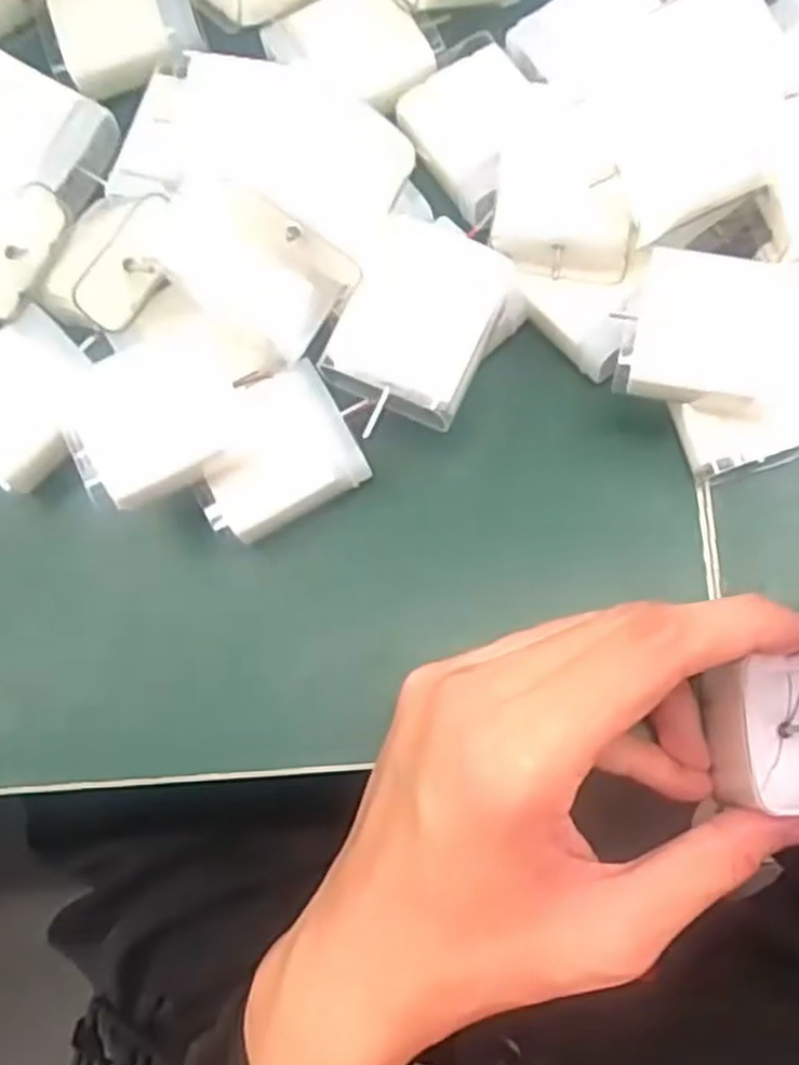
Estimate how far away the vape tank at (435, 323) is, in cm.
25.8
